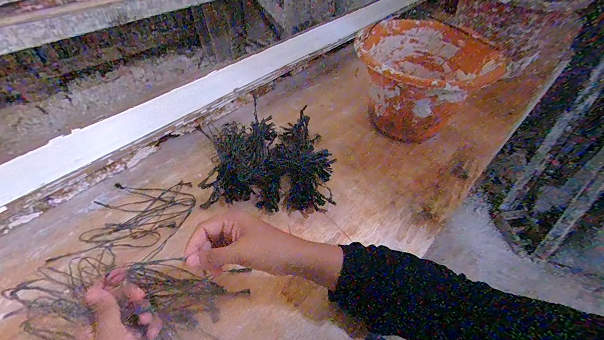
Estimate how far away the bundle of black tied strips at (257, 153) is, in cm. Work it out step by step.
Edge pixels: (211, 159), (336, 159)
True size ≈ 22.3 cm
Size in the image = 336 - 211 = 125 px
Focal length ≈ 290 px
Depth = focal length × true size / size in the image = 290 × 22.3 / 125 = 51.7 cm
